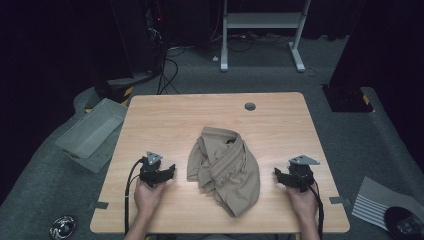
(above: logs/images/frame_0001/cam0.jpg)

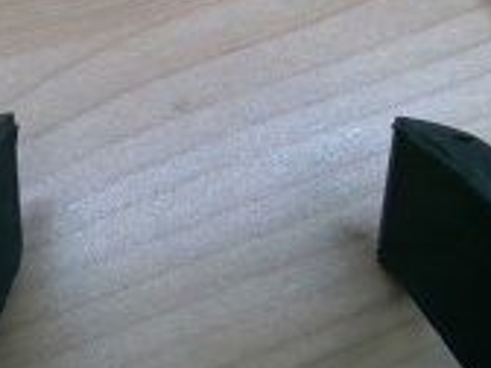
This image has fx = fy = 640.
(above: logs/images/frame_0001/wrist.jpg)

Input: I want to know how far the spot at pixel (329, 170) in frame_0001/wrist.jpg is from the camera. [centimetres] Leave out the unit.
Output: 12.5
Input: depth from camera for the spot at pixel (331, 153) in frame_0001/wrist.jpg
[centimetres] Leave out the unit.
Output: 12.6
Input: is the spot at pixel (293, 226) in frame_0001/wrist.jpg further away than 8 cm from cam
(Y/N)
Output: Y
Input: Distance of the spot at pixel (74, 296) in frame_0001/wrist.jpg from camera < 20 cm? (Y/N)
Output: Y
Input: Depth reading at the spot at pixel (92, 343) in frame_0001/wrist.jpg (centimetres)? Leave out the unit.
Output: 10.6
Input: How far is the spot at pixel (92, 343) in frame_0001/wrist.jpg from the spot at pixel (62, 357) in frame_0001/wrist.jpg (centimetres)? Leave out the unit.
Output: 0.5
